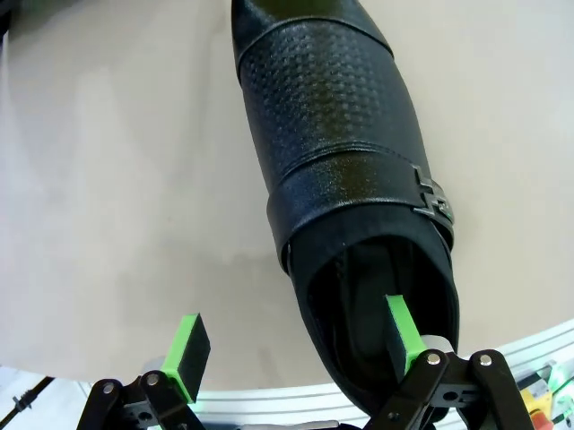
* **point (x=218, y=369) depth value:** 24cm
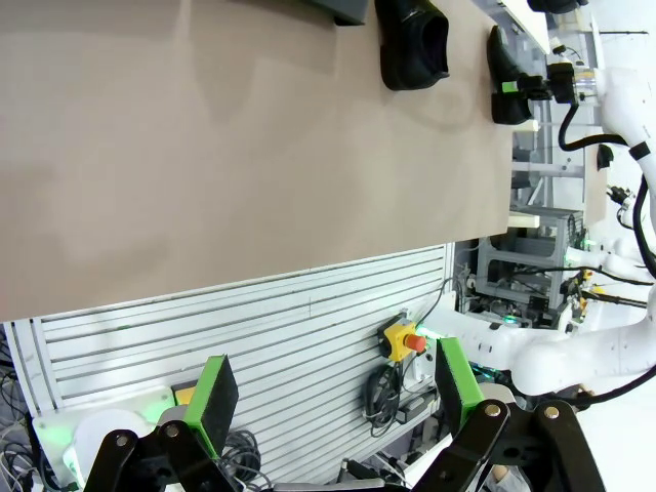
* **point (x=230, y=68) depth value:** 39cm
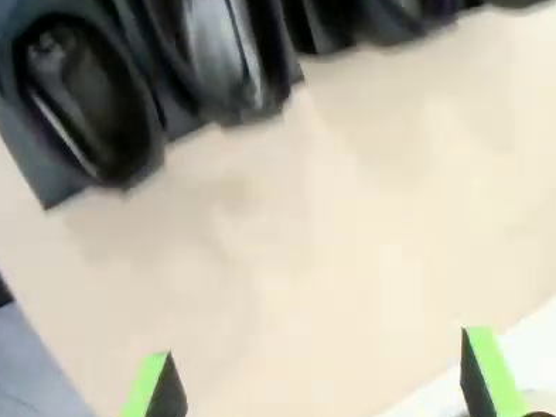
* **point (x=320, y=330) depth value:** 47cm
